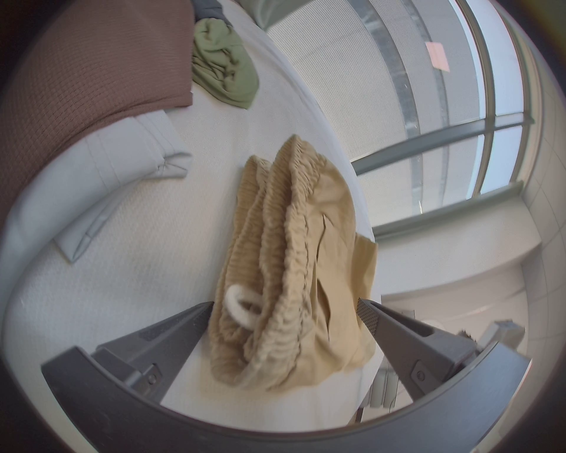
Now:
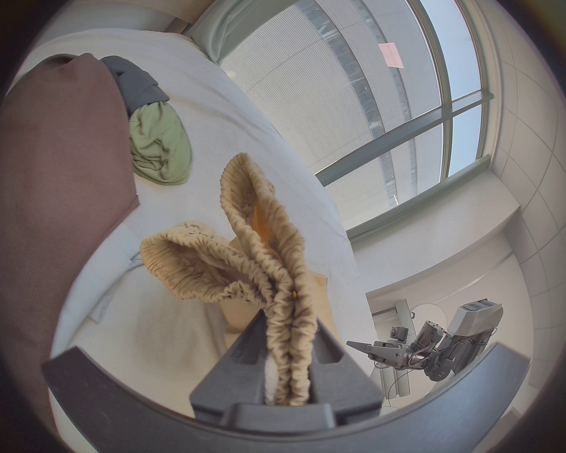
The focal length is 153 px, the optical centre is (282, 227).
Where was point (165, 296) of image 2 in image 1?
[204, 238]
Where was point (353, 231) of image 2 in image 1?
[376, 230]
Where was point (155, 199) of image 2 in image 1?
[211, 110]
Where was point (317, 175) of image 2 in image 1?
[351, 163]
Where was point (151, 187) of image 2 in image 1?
[207, 97]
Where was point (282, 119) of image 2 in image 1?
[325, 98]
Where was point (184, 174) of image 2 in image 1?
[249, 97]
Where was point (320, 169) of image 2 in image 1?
[355, 158]
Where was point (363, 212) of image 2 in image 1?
[389, 211]
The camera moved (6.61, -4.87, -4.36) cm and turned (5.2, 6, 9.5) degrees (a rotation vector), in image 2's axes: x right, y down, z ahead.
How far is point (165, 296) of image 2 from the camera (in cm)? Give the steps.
Match in image 1: (204, 238)
Lens distortion: too large to triangulate
Estimated depth ≈ 12.4 cm
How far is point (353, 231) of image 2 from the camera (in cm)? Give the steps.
Match in image 1: (376, 230)
Lens distortion: too large to triangulate
Estimated depth ≈ 197.5 cm
